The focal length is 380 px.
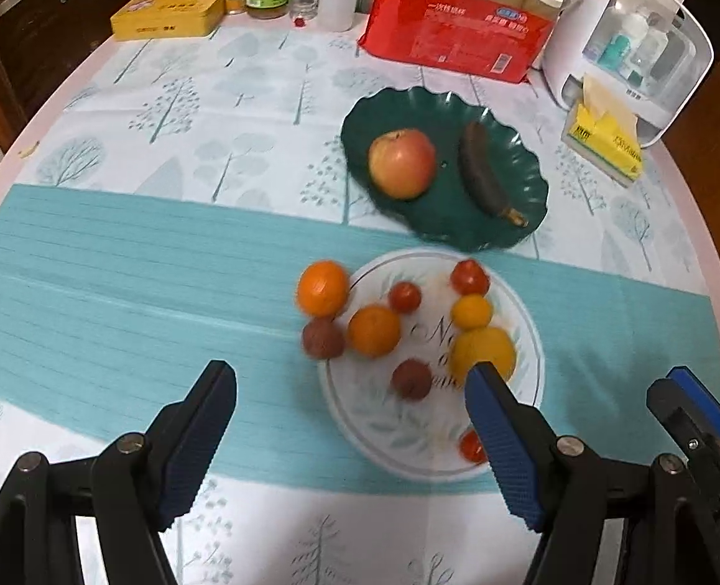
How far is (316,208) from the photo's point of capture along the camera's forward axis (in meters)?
0.353

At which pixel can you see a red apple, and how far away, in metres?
(403, 163), 0.326 metres

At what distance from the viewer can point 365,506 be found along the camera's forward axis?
24.8 cm

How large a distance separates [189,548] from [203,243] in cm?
25.2

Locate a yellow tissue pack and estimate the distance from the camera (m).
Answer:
[607,137], 0.444 m

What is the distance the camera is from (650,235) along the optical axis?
1.461 feet

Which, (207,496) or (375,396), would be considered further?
(375,396)

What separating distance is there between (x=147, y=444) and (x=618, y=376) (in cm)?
41.9

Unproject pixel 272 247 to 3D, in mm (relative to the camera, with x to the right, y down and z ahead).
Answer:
(-76, -39, 326)

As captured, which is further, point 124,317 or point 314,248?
point 314,248

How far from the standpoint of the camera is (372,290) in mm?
326

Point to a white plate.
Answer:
[392, 439]

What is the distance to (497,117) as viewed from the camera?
0.482 meters

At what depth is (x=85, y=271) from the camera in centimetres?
28.0

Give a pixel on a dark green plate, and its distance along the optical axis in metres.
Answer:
(529,171), 0.411 metres

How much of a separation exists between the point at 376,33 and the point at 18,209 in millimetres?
523

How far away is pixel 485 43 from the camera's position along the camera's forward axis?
461 mm

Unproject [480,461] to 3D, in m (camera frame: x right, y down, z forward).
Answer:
(0.097, 0.136, 0.275)

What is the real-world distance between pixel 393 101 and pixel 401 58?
0.142 metres

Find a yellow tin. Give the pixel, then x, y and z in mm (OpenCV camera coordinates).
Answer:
(168,14), at (-296, -429, 423)

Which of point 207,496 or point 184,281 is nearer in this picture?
point 207,496

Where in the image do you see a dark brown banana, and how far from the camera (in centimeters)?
(482, 181), 36.2 centimeters

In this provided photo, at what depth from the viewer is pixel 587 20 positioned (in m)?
0.397
